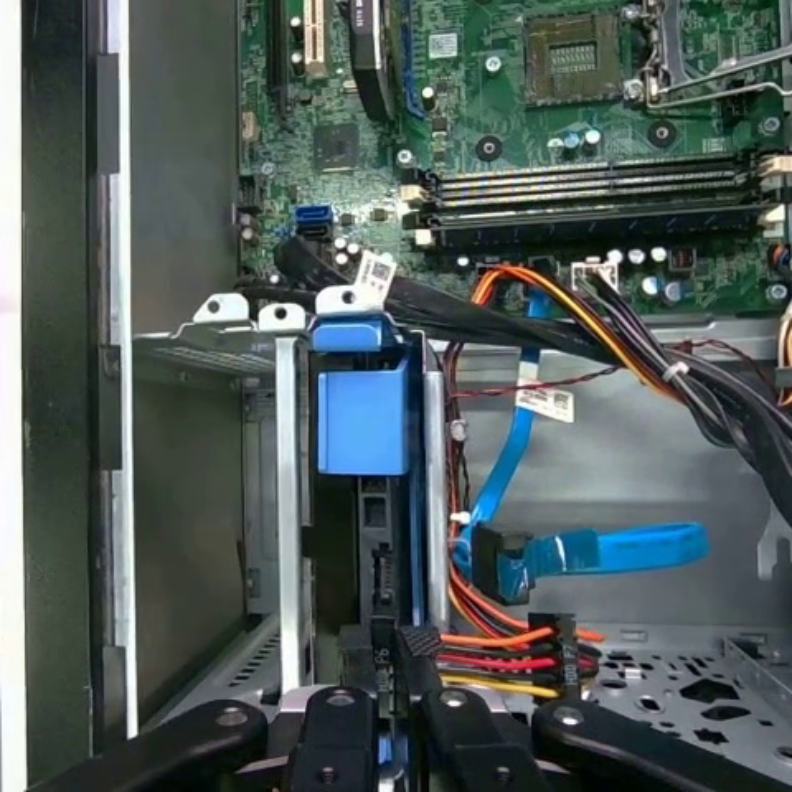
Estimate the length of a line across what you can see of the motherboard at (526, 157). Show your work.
True span: about 23.8 cm
Opposite edges: (241, 157), (789, 157)
Span in pixels = 789 - 241 = 548 px
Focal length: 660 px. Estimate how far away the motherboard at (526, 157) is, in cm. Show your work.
Depth = focal length * true span / span in pixels = 660 * 23.8 / 548 = 28.7 cm
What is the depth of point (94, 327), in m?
0.164
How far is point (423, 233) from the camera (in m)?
0.282
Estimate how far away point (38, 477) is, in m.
0.162
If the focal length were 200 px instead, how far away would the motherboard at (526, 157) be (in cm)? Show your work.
Depth = focal length * true span / span in pixels = 200 * 23.8 / 548 = 8.7 cm
